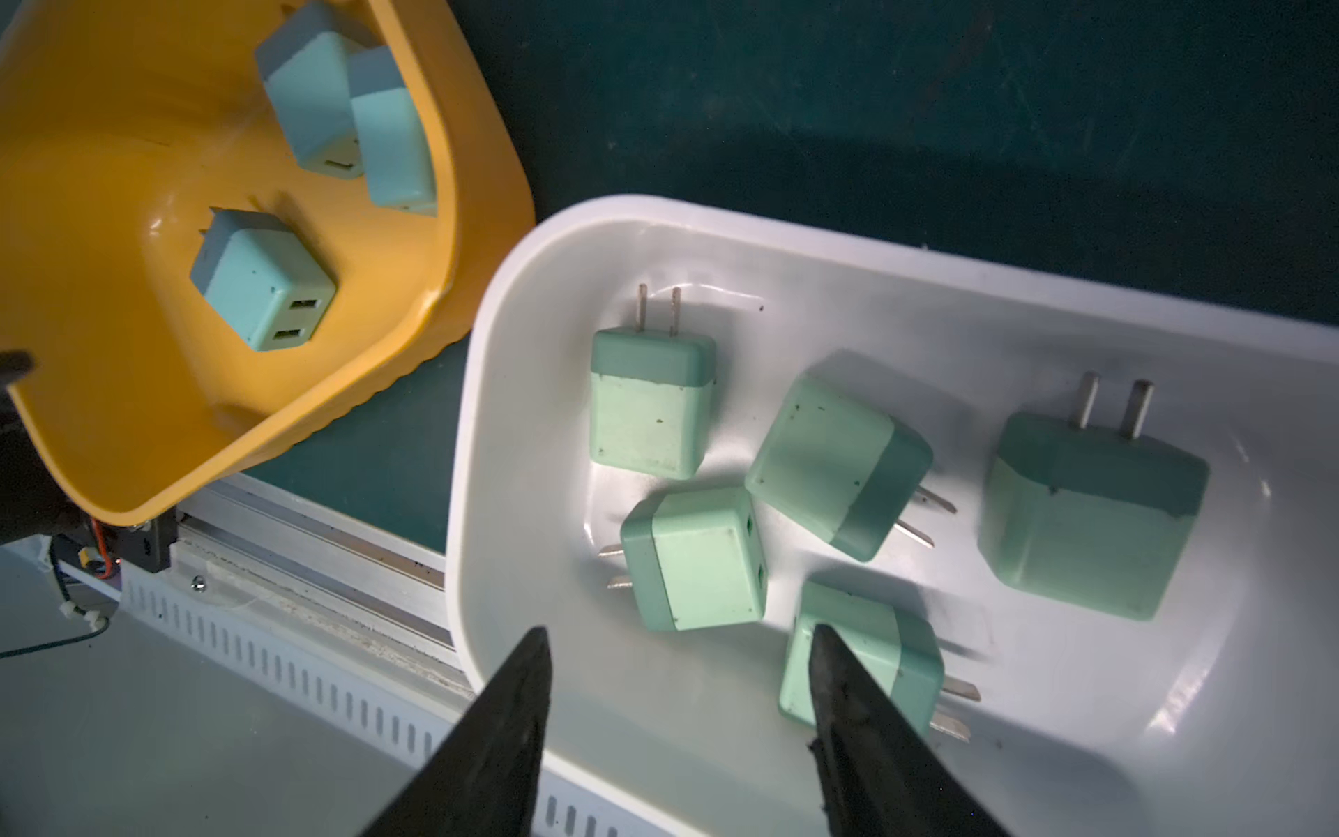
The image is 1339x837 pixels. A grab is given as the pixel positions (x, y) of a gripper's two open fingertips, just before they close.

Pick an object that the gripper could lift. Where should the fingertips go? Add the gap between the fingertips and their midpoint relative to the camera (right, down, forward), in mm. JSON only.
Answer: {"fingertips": [[746, 402], [923, 507]], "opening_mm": 69, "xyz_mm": [58, 18, 167]}

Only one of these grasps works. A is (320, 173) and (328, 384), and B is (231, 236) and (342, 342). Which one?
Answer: B

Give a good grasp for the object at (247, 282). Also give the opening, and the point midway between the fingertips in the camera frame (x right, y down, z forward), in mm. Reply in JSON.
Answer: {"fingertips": [[276, 366], [294, 183]], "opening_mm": 83, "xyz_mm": [-185, -53, 226]}

